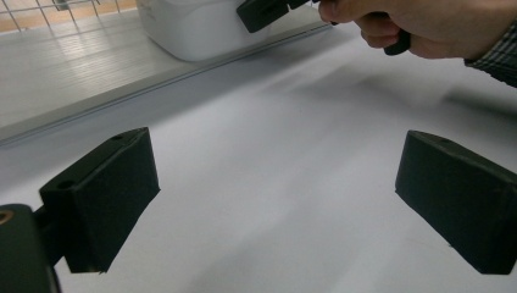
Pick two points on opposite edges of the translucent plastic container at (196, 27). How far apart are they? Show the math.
Actual size: about 12.8 cm
Edge pixels: (145, 30), (268, 30)
Size in pixels = 268 - 145 = 123 px
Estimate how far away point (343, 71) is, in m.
0.296
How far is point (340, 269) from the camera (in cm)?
14.4
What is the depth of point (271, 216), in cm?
16.4
